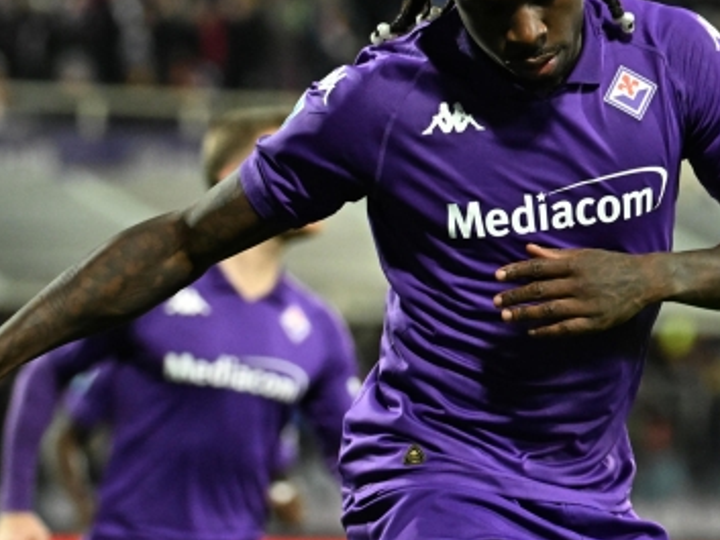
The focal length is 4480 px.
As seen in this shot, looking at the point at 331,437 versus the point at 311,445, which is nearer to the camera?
the point at 331,437

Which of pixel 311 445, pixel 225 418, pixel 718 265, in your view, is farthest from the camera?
pixel 311 445

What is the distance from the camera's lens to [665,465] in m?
34.9

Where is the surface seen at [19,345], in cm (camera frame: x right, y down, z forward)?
(-64, 14, 839)

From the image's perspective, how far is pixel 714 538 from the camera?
34.0 metres

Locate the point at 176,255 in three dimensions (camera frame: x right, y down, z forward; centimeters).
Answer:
(-35, -3, 850)

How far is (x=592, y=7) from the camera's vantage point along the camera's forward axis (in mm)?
8567

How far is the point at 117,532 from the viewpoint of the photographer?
483 inches

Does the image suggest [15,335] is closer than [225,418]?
Yes

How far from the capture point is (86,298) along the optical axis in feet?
27.7

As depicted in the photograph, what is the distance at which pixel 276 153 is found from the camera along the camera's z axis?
8.38 metres

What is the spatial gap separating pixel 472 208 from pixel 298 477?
23.9 m

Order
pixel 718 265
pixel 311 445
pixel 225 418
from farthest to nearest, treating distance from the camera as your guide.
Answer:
pixel 311 445, pixel 225 418, pixel 718 265

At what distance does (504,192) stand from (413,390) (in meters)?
0.51

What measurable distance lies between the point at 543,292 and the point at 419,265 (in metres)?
0.70

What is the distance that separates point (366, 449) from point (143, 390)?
12.8 ft

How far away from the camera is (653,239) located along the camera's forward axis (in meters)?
8.46

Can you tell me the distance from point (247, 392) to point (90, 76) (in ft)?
83.2

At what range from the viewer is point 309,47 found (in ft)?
131

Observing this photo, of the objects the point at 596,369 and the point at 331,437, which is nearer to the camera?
the point at 596,369

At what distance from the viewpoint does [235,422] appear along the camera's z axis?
12462mm

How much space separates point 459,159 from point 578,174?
0.72 ft

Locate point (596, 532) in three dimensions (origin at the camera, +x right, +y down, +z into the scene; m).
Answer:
(0.44, 0.49, 8.34)
